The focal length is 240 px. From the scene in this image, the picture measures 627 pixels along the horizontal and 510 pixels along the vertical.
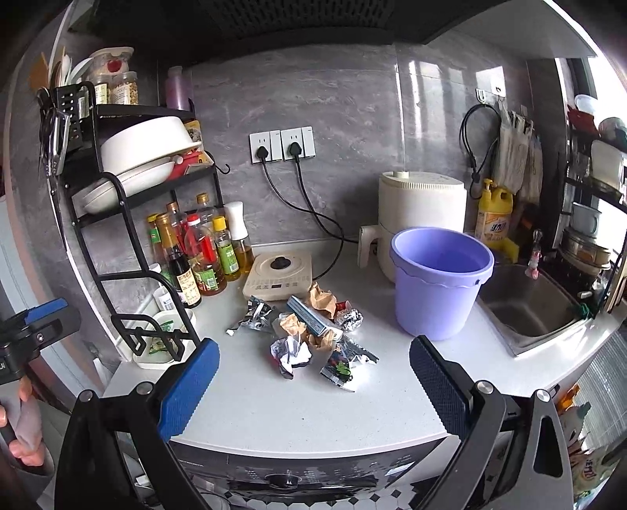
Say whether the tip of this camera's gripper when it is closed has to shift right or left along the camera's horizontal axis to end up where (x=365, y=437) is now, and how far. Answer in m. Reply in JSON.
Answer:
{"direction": "right", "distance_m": 0.070}

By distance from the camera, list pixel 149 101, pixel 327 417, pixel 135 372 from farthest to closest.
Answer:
pixel 149 101 → pixel 135 372 → pixel 327 417

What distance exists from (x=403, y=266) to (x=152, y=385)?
0.36 m

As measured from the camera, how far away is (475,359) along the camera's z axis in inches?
13.64

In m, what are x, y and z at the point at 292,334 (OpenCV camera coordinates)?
(-0.035, 0.109, 0.391)

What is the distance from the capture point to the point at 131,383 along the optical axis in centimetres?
34.4

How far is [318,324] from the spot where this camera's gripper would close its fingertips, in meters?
0.28

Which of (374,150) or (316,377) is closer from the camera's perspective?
(316,377)

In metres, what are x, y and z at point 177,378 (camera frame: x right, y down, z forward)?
(-0.050, 0.040, 0.072)

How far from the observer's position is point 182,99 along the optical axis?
1.459ft

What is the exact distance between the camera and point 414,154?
0.60 m

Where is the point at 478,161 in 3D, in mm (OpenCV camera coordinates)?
(536, -349, 591)

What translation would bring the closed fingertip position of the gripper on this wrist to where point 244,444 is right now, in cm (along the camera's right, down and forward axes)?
(-10.1, 21.7, 13.9)

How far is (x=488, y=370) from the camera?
318mm

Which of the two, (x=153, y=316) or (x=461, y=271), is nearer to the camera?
(x=461, y=271)

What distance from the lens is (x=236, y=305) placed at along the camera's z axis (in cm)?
56.6

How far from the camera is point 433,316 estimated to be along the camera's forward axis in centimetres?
36.5

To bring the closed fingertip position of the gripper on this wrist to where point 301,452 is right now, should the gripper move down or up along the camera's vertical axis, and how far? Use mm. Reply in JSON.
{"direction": "down", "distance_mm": 213}

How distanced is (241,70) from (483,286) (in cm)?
96.9

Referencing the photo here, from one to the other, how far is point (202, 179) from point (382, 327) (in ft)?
2.05

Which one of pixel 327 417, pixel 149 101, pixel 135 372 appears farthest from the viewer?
pixel 149 101

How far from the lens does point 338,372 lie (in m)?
0.34

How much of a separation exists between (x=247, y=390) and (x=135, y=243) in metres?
0.30

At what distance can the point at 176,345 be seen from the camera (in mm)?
395

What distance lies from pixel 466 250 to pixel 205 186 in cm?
70.2

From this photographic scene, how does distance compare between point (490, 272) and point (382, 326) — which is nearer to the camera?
point (490, 272)

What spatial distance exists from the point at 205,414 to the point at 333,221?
1.801 ft
